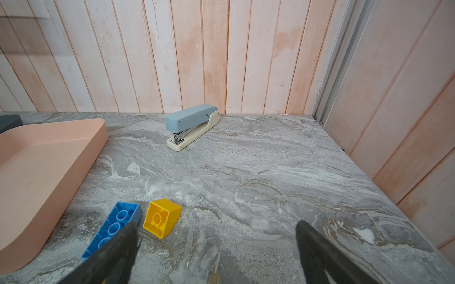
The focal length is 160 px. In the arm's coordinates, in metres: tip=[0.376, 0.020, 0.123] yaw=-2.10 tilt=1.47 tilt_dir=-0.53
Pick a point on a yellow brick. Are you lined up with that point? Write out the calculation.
Yellow brick: pixel (161, 217)
Spot straight below the gripper: below the image
Gap right in the image ≈ -0.068 m
Gap up in the image ≈ 0.065 m
Image right, in the arm's axes = (cos(yaw), sin(yaw)) = (cos(-2.10), sin(-2.10)) = (-0.505, -0.863)
Image up, in the arm's axes = (-sin(yaw), cos(yaw)) = (0.863, -0.505)
Move = gap right × image right + gap up × image up = -0.068 × (-0.505, -0.863) + 0.065 × (0.863, -0.505) = (0.090, 0.026) m
Target = tip + move = (0.376, 0.020) + (0.090, 0.026) = (0.466, 0.046) m
Length of the move = √(0.090² + 0.026²) = 0.094 m
Lined up (within 0.02 m)? 0.094 ≥ 0.02, so no
